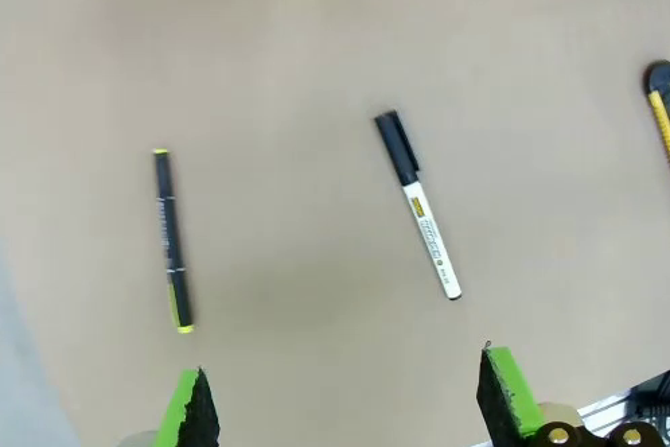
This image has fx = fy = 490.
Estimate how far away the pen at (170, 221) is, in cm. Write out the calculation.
True span ≈ 13.3 cm
Edge pixels: (161, 149), (185, 332)
Span in pixels = √((185 − 161)² + (332 − 149)²) = 185 px
Depth = focal length × true span / span in pixels = 490 × 13.3 / 185 = 35.2 cm
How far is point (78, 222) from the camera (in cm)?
34.4
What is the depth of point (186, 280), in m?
0.345
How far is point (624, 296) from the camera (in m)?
0.327
